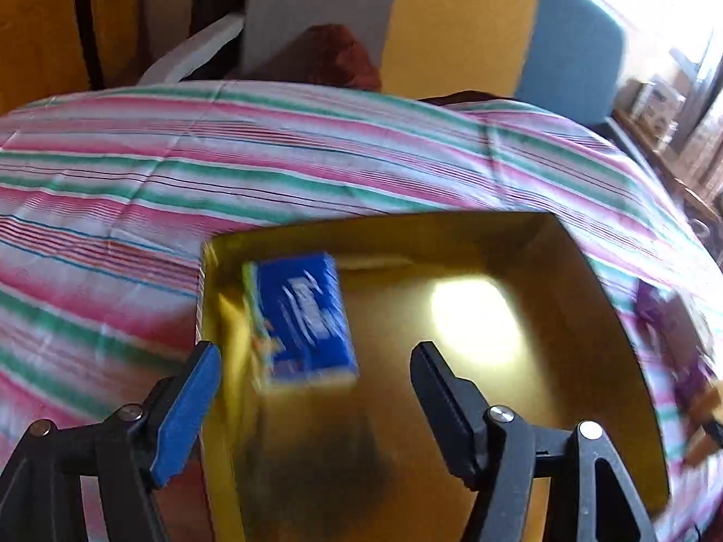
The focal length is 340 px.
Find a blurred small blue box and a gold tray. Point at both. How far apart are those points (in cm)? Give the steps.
Blurred small blue box: pixel (307, 316), depth ≈ 17.7 cm
Gold tray: pixel (595, 311), depth ≈ 18.9 cm
Gap in the image plane ≈ 21.9 cm
Depth gap = 18.9 - 17.7 = 1.2 cm
Straight-line distance = √(gap in the image plane² + depth gap²) = √(21.9² + 1.2²) = 21.9 cm
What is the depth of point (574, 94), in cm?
66.9
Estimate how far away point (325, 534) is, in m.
0.135
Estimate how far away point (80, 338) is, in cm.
18.8
